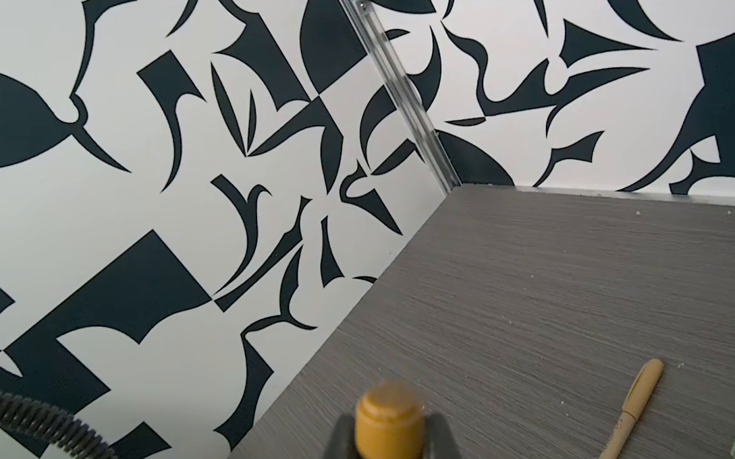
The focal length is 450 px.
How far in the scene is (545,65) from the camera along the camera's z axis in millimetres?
608

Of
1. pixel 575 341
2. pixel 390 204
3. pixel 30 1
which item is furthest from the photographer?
pixel 390 204

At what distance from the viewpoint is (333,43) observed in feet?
2.54

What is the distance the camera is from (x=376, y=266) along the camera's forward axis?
881 millimetres

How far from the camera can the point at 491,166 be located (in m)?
0.82

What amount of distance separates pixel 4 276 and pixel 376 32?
634mm

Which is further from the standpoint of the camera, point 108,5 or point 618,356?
point 108,5

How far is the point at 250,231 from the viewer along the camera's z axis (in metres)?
0.74

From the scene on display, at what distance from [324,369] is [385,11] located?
0.56m

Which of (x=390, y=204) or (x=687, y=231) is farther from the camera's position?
(x=390, y=204)

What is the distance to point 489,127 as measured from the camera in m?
0.76

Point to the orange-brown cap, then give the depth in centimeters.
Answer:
(390, 420), 8.2 centimeters

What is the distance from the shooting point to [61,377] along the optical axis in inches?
24.78

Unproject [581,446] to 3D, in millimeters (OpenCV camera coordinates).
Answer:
(195, 182, 423)

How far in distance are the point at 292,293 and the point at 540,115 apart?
487mm

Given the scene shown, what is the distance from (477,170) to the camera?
2.828 ft

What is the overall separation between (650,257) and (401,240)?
0.47m

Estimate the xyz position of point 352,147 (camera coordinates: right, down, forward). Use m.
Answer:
(-0.027, -0.143, 0.820)
